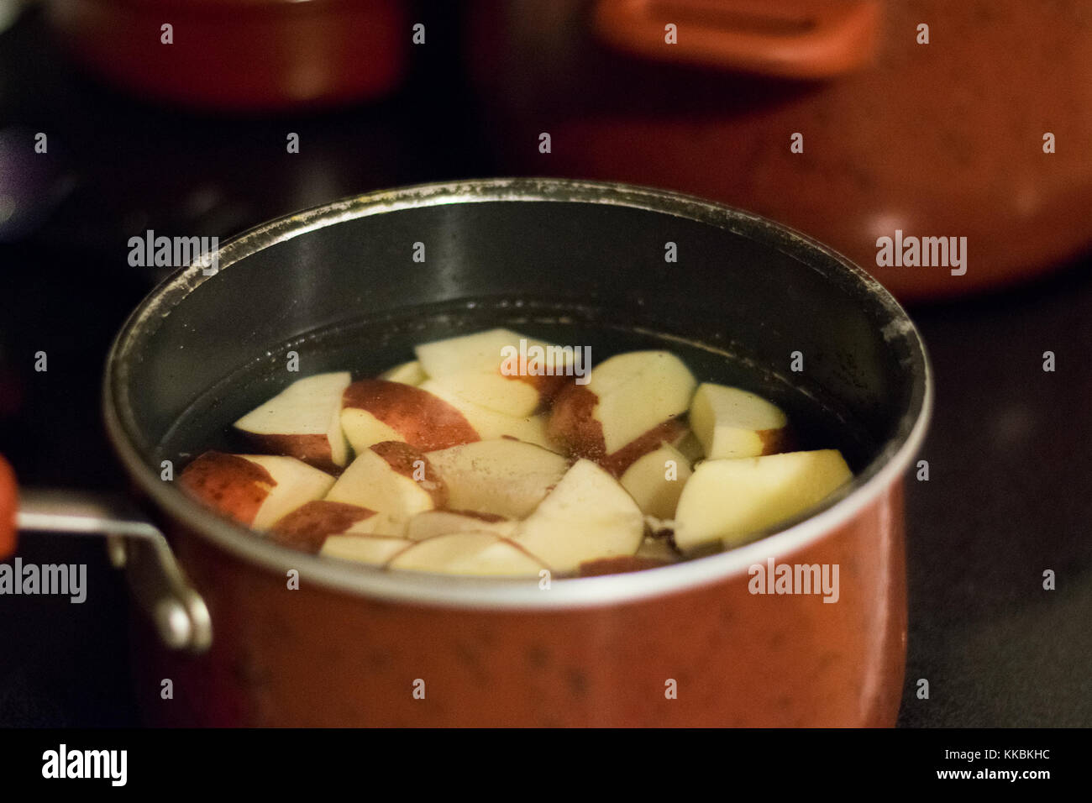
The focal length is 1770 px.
How far from the camera would you say the spot at (x=822, y=289) is? Reply in plain English.

The estimated depth of the spot at (x=822, y=289) from the camera is 45.3cm.

How far away from the viewer does the metal pot rim at (x=522, y=591) sit? Reply in plain English.

In this image, the depth of the metal pot rim at (x=522, y=591) is roughly 35.5cm.

Which is the closer of the two, the spot at (x=731, y=639) or the cut potato at (x=753, y=495)? Reply in plain English.

Depth-wise, of the spot at (x=731, y=639) and the cut potato at (x=753, y=495), the nearer is the spot at (x=731, y=639).

